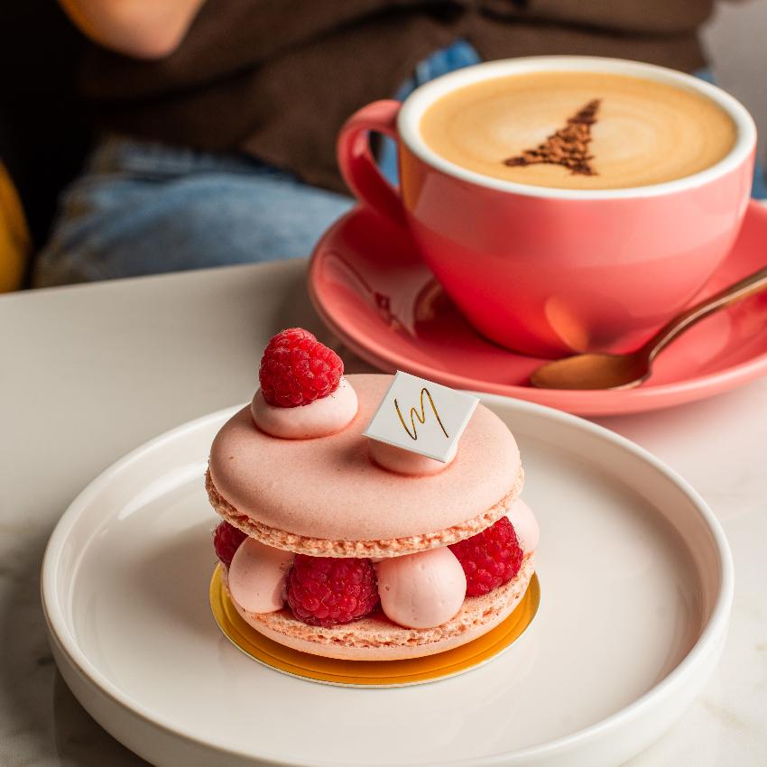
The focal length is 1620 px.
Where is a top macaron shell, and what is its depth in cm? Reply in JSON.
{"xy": [358, 483], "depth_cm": 35.6}
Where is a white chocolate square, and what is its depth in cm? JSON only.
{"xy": [421, 417], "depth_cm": 35.9}
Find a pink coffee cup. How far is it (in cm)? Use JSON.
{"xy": [554, 233], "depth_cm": 45.3}
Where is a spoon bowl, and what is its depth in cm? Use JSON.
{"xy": [593, 372], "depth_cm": 47.6}
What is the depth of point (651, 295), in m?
0.473
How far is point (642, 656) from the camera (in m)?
0.362
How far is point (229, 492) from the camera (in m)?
0.363
